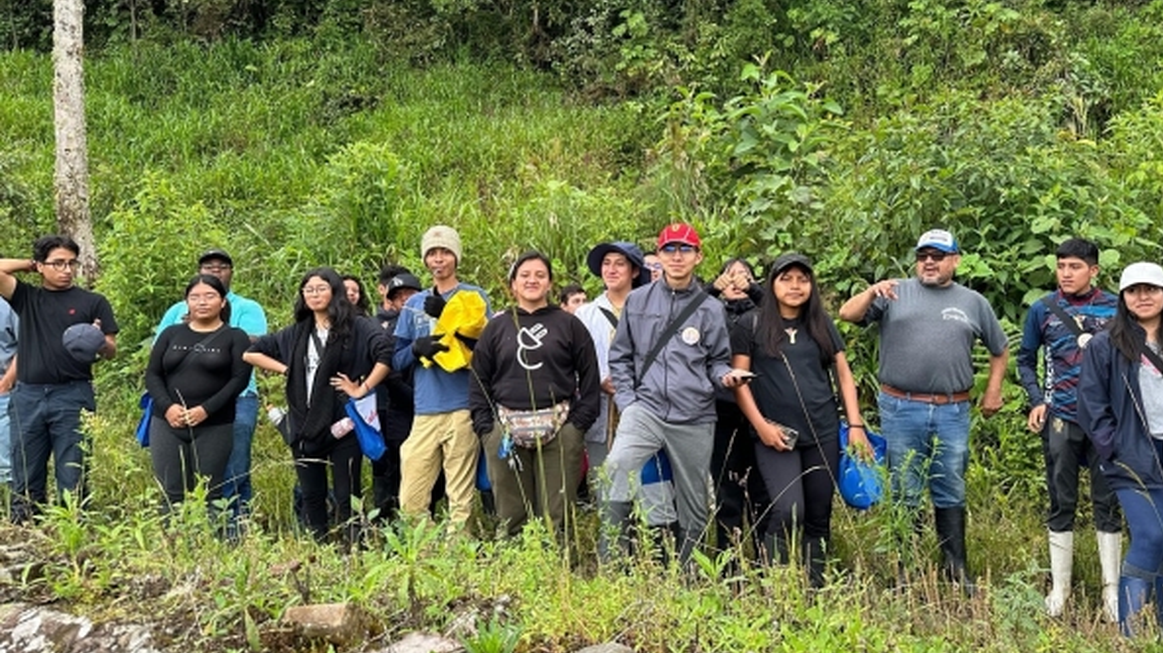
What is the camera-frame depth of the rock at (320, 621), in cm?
257.2
